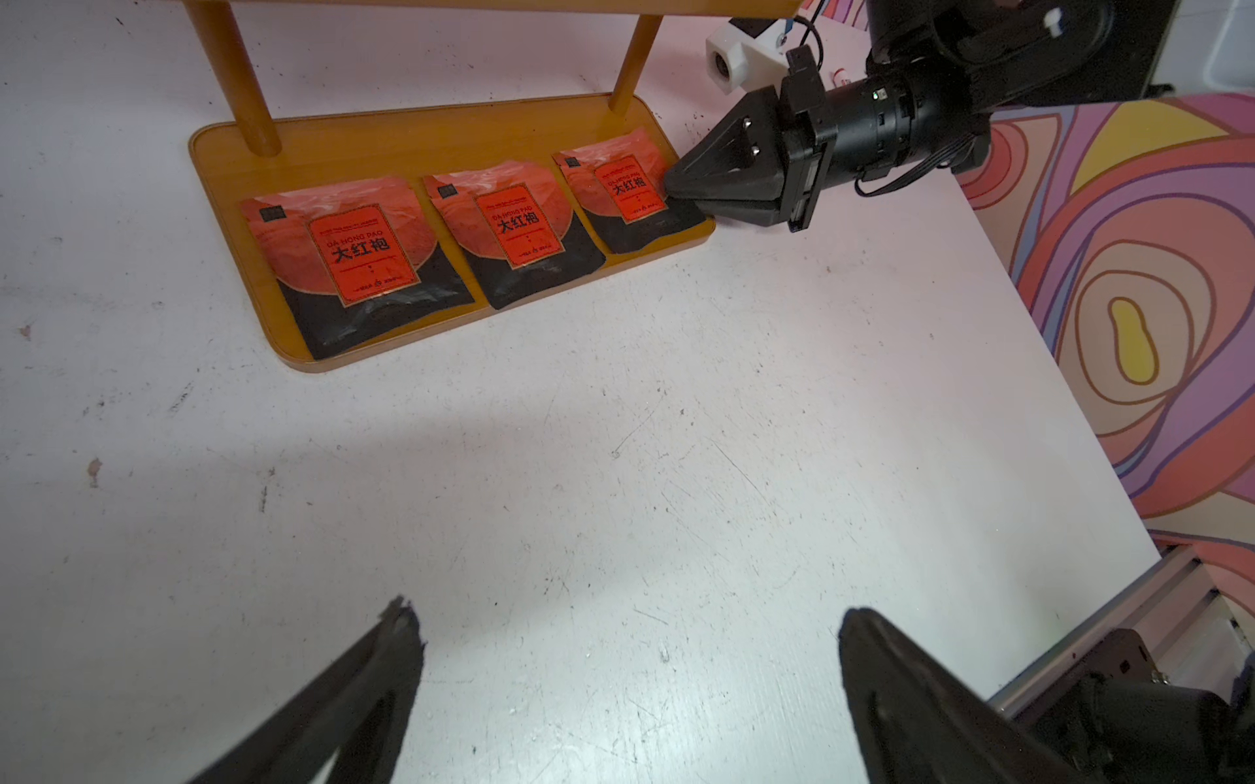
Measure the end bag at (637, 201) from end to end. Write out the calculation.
Physical size ~ 8.2 cm
Opposite edges: (603, 142), (658, 238)
Size in pixels = sqrt((658 - 603)**2 + (238 - 142)**2) = 111 px
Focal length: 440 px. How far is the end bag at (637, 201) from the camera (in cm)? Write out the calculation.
Depth = focal length * physical size / size in pixels = 440 * 8.2 / 111 = 32.5 cm
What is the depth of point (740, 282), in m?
0.35
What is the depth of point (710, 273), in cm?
33.9
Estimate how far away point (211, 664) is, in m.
0.16
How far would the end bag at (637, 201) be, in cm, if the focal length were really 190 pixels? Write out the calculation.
Depth = focal length * physical size / size in pixels = 190 * 8.2 / 111 = 14.0 cm
